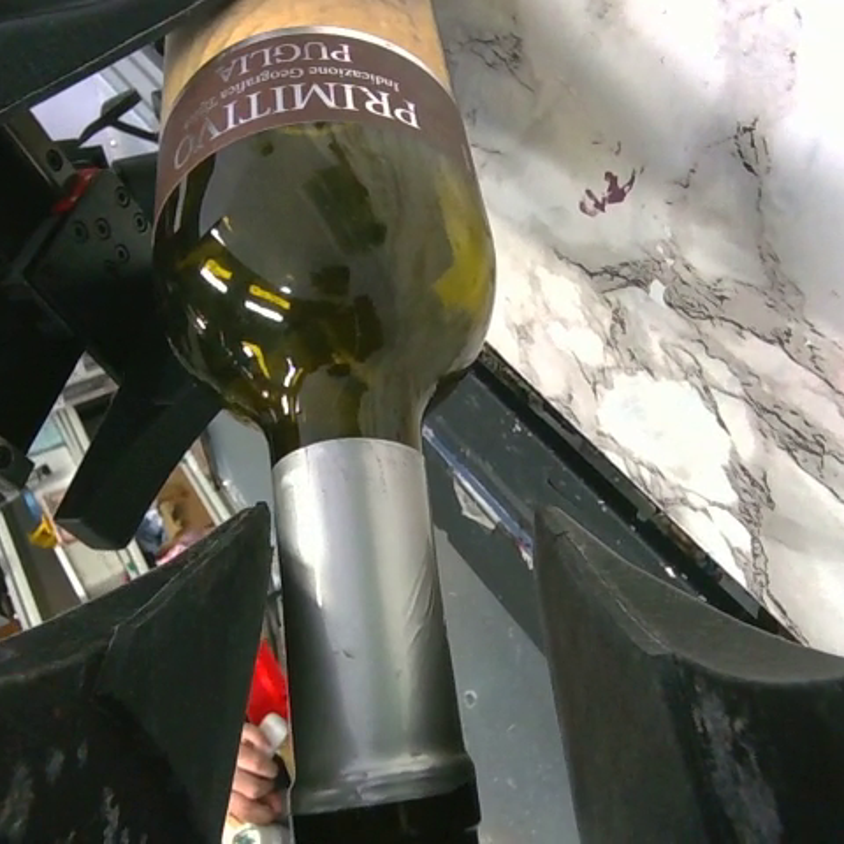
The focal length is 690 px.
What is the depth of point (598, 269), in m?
0.228
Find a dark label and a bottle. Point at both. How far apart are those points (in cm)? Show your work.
Dark label: pixel (287, 78), depth ≈ 13.2 cm
Bottle: pixel (322, 250), depth ≈ 12.2 cm
Gap across the image ≈ 3.7 cm
Depth gap = 13.2 − 12.2 = 1.0 cm
Distance = √(gap across the image² + depth gap²) = √(3.7² + 1.0²) = 3.8 cm
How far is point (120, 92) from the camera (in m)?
0.588
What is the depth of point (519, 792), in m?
0.470
